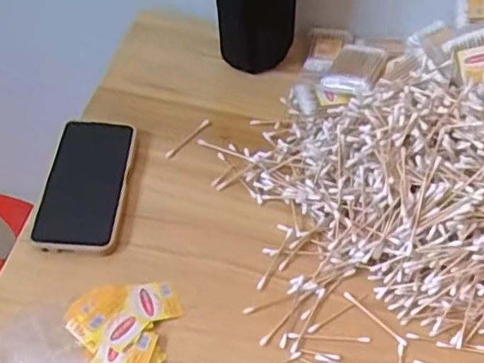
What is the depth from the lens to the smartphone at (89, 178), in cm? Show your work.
Opposite edges: (96, 121), (70, 250)
True span parallel to the image plane ≈ 13.0 cm
Span in pixels = √((96 − 70)² + (250 − 121)²) = 132 px
Focal length ≈ 560 px
Depth = focal length × true span / span in pixels = 560 × 13.0 / 132 = 55.2 cm
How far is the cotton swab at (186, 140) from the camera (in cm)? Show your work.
Opposite edges: (165, 158), (209, 120)
True span parallel to the image plane ≈ 6.2 cm
Span in pixels = √((209 − 165)² + (158 − 120)²) = 58 px
Depth = focal length × true span / span in pixels = 560 × 6.2 / 58 = 59.9 cm
